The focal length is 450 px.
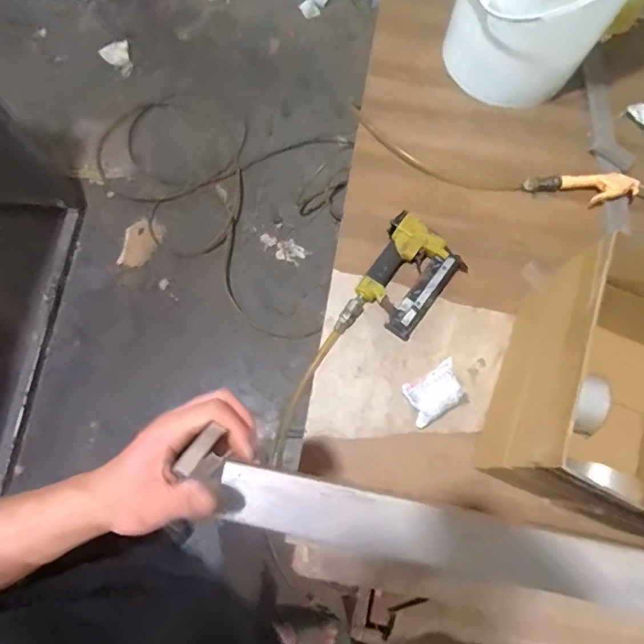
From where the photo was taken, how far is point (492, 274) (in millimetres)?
855

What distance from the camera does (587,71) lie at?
1.01 m

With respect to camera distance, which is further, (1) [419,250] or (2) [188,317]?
(2) [188,317]

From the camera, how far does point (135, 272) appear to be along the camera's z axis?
1.39 m

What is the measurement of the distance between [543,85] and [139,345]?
121.5 cm

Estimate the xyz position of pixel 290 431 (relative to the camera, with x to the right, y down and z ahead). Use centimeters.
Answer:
(-5.0, 17.4, 72.0)

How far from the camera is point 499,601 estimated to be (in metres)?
0.69

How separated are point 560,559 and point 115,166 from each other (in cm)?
189.5

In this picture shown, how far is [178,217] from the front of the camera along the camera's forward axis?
145.2 centimetres

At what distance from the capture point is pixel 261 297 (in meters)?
1.37

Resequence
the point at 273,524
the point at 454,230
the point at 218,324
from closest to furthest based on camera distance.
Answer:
1. the point at 273,524
2. the point at 454,230
3. the point at 218,324

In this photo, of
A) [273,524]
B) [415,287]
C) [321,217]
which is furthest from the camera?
[321,217]

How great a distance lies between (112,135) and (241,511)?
172.5 centimetres

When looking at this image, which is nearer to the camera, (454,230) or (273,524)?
(273,524)

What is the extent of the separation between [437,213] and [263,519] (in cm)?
71.9

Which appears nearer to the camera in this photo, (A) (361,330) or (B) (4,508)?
(B) (4,508)

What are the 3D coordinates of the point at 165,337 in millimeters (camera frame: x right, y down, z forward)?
(-480, 46, 1390)

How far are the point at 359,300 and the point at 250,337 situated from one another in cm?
66.1

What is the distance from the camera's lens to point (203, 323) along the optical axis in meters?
1.38

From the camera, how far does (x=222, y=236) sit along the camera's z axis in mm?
1463

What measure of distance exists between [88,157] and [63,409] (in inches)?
36.07

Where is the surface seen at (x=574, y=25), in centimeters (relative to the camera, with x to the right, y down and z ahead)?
(39.2, -46.0, 70.5)

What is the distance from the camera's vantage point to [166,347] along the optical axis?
4.534 ft
